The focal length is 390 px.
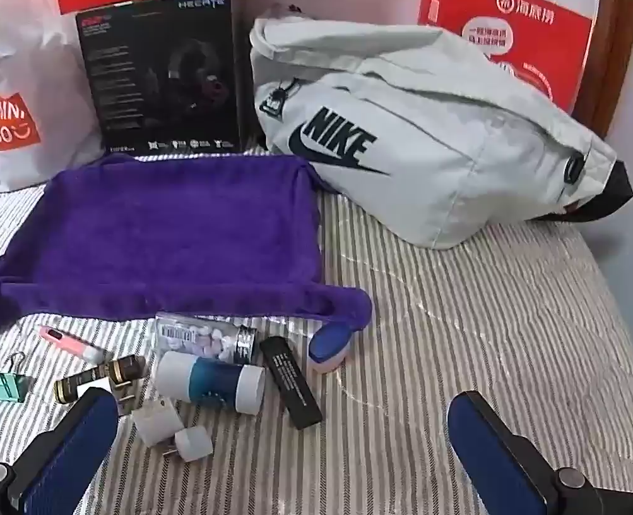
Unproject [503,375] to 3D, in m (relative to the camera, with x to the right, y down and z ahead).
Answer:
(0.165, 0.099, 0.301)

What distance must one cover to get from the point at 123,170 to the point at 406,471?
0.451 meters

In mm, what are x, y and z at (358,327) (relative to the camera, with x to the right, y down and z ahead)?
(35, 58, 320)

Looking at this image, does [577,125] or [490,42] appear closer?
[577,125]

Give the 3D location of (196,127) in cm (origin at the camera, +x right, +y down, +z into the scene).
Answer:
(-16.1, -18.0, 49.6)

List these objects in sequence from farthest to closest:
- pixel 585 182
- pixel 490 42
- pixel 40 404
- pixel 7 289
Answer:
pixel 490 42 → pixel 585 182 → pixel 7 289 → pixel 40 404

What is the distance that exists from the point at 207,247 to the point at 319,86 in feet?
0.742

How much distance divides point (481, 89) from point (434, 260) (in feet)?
0.594

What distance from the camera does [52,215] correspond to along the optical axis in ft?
1.305

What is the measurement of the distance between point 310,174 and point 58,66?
370mm

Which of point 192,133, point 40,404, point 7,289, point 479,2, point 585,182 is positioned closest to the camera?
point 40,404

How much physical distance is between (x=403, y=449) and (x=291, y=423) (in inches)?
3.36

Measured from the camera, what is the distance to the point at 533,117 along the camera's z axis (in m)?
0.283

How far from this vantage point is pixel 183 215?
42.1 centimetres

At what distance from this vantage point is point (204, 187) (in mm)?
451

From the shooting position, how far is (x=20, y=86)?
340 mm

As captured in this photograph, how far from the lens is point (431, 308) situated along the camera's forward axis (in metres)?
0.350

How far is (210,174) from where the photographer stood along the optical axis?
45.1cm

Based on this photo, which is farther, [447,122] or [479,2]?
[479,2]

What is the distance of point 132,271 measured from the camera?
0.359 m

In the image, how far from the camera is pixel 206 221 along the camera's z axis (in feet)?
1.358

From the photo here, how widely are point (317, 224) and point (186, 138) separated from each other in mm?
241

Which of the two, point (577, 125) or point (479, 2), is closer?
point (577, 125)
